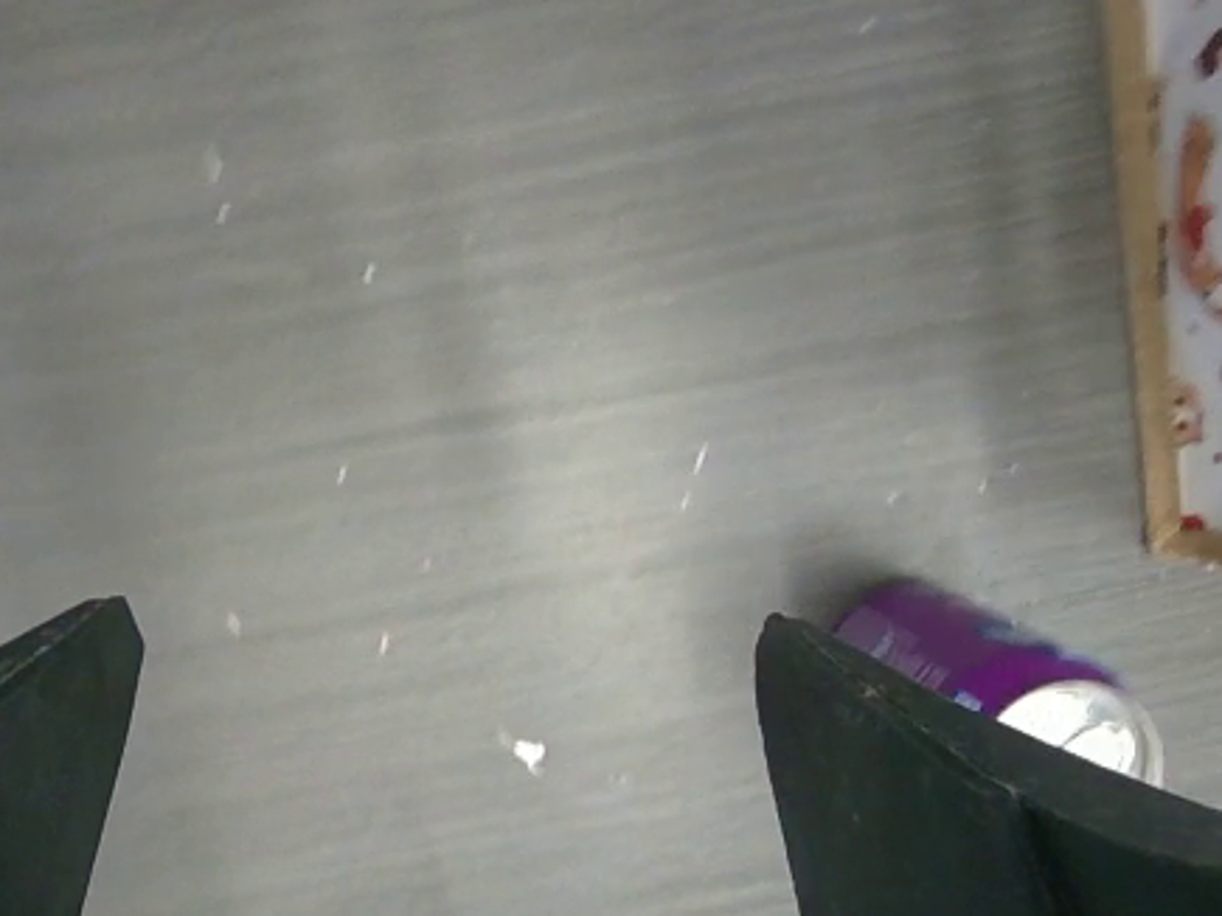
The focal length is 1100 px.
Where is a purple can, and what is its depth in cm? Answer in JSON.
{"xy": [990, 667], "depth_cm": 31.4}
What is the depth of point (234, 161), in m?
0.39
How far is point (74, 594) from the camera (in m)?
0.41
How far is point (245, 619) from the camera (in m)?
0.41
